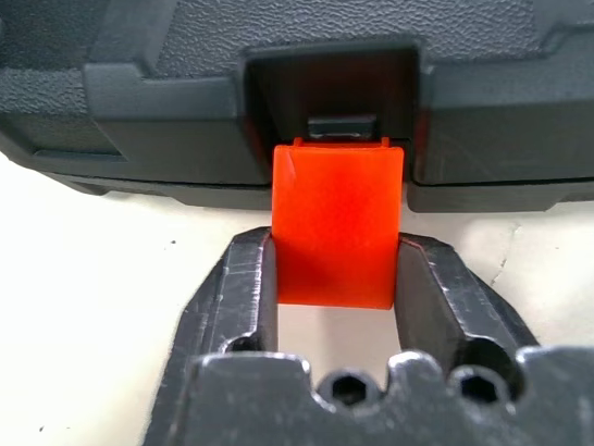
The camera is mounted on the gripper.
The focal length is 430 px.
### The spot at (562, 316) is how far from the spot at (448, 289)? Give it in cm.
About 5.4 cm, straight-line.

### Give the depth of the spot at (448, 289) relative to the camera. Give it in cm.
Somewhere near 7.3 cm.

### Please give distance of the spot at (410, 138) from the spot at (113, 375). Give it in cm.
Close to 11.0 cm.

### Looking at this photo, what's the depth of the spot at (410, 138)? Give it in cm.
It's 9.9 cm away.

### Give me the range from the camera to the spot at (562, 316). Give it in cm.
About 10.6 cm from the camera.

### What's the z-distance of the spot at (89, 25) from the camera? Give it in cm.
That's 10.4 cm.

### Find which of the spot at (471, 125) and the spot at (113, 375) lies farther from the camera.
The spot at (113, 375) is the farther one.

